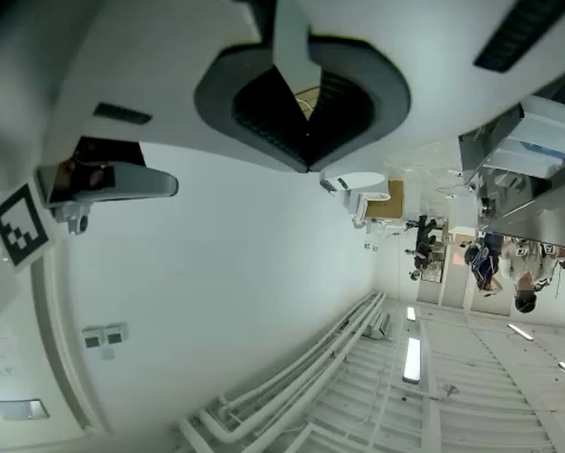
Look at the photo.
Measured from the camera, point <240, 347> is 1.18 m away.
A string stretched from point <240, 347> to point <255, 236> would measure 0.87 m.
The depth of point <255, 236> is 1.31 m.
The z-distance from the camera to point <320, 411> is 1.14 m.
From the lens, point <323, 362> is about 1.60 m away.
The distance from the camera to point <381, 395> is 1.24 m.
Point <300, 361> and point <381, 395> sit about 1.05 m from each other.
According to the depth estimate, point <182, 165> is 0.89 m from the camera.
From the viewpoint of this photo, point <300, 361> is 1.54 m away.
